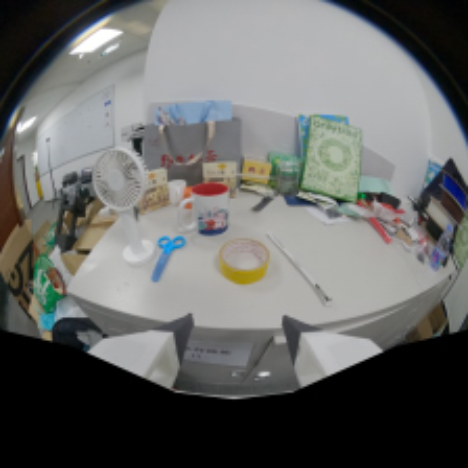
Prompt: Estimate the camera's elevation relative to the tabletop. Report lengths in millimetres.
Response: 234 millimetres

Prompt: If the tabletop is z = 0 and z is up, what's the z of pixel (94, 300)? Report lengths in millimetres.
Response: 0 millimetres

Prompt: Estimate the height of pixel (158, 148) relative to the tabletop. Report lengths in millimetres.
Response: 165 millimetres

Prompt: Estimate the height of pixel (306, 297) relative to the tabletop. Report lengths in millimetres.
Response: 0 millimetres

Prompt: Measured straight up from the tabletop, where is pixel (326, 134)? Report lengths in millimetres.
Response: 235 millimetres

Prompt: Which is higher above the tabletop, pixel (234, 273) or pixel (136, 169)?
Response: pixel (136, 169)

